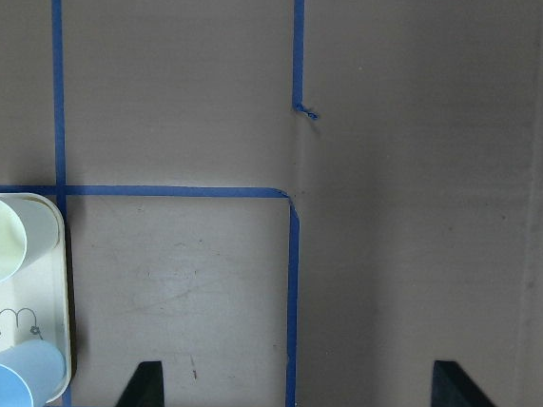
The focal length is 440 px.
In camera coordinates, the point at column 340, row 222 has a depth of 45 cm.
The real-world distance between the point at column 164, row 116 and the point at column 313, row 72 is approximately 16 cm.
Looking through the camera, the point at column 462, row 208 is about 45 cm away.
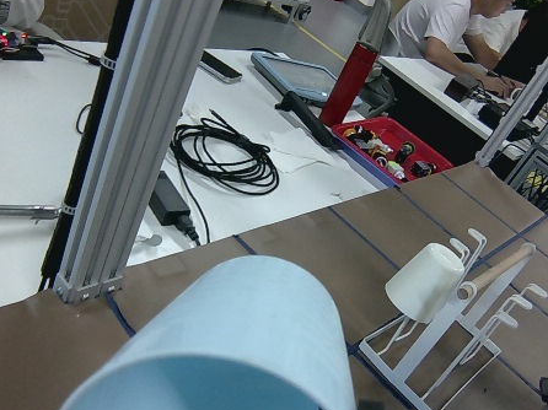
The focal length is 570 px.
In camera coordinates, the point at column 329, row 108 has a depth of 159 cm.
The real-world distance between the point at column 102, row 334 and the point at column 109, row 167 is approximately 19 cm.
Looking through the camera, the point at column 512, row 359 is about 85 cm away.
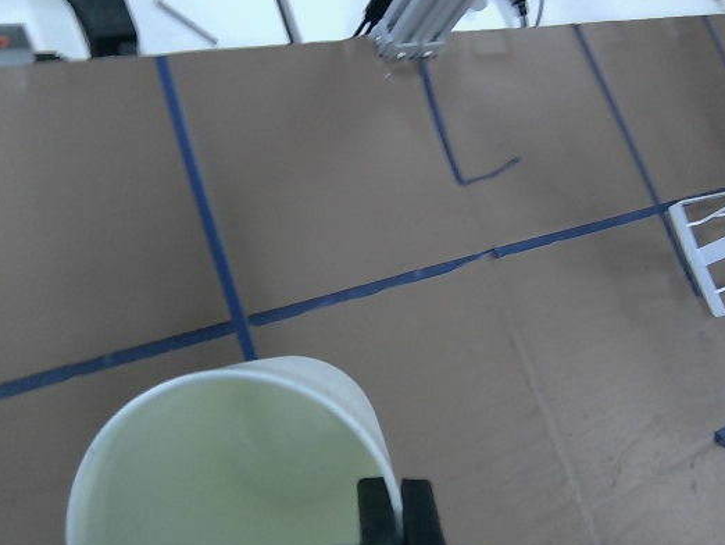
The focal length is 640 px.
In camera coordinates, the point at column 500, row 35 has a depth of 71 cm.
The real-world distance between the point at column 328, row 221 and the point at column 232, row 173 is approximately 9 cm.
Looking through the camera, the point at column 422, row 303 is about 56 cm away.
